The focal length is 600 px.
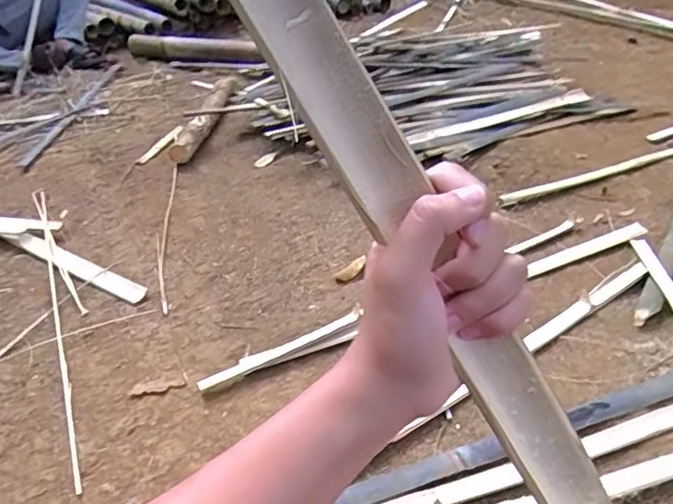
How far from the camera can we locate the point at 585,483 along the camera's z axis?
34.5 centimetres

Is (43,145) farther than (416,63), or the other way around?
(416,63)

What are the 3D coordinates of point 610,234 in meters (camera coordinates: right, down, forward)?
(0.583, -0.036, 1.281)

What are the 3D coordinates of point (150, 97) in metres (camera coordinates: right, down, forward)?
(-0.646, -0.535, 2.080)

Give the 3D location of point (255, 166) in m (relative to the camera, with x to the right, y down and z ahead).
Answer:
(-0.225, -0.239, 1.665)

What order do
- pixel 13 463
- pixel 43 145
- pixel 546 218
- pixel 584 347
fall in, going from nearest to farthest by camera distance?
pixel 13 463, pixel 584 347, pixel 546 218, pixel 43 145

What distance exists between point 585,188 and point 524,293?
132.9cm

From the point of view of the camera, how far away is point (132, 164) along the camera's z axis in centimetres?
167.4

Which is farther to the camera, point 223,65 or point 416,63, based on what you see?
point 223,65

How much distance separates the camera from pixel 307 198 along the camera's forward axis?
1.475 meters

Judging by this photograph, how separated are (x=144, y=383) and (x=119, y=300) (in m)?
0.240

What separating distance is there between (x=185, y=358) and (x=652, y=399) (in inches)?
30.11

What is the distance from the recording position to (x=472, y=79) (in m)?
1.972

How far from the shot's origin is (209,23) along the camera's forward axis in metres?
2.744

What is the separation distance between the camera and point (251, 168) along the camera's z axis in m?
1.657

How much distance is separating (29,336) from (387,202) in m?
1.013

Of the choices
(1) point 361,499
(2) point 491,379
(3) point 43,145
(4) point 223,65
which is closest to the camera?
(2) point 491,379

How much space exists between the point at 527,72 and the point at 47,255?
1.641m

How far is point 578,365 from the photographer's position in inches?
39.15

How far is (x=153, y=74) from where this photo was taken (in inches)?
85.60

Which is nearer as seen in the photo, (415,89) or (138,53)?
(415,89)

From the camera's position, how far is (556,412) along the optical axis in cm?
33.7

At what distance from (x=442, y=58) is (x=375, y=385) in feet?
6.283
